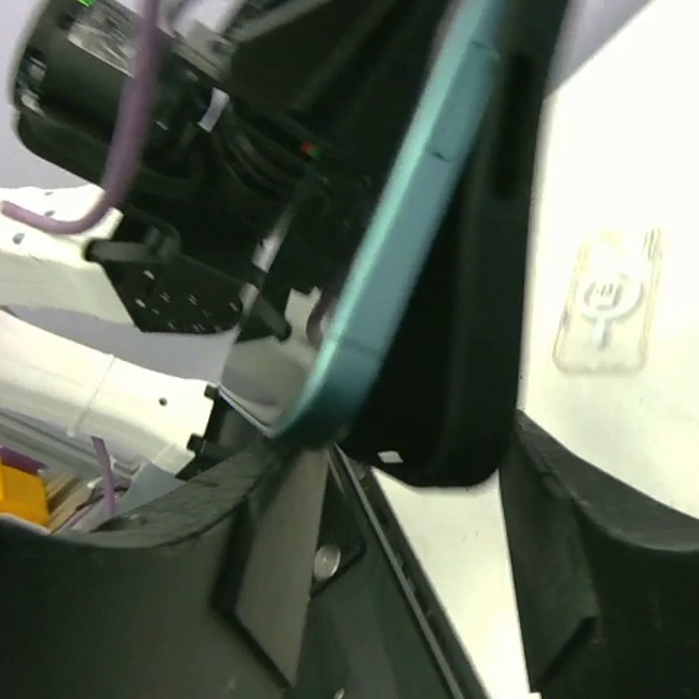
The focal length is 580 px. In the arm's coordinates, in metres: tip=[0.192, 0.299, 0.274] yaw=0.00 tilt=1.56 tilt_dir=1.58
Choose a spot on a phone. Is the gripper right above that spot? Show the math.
Phone: pixel (338, 367)
Going straight down, the gripper lands at: (683, 636)
Offset right in the picture: about 0.026 m, ignoring height (the point only appears left of the landing spot because of the viewpoint)
Offset up in the picture: about -0.031 m, ignoring height (the point only appears above the landing spot because of the viewpoint)
Picture right, in the arm's axes = (cos(yaw), sin(yaw)) = (cos(0.00), sin(0.00)) = (1.000, 0.000)
Picture up, in the arm's axes = (-sin(yaw), cos(yaw)) = (0.000, 1.000)
Move = offset right * picture right + offset up * picture up = 0.026 * (1.000, 0.000) + (-0.031) * (0.000, 1.000) = (0.026, -0.031) m
Target = tip + move = (0.192, 0.299) + (0.026, -0.031) = (0.218, 0.268) m
Distance to move = sqrt(0.026^2 + (-0.031)^2) = 0.040 m
Lined up (within 0.02 m)? 0.040 >= 0.02, so no
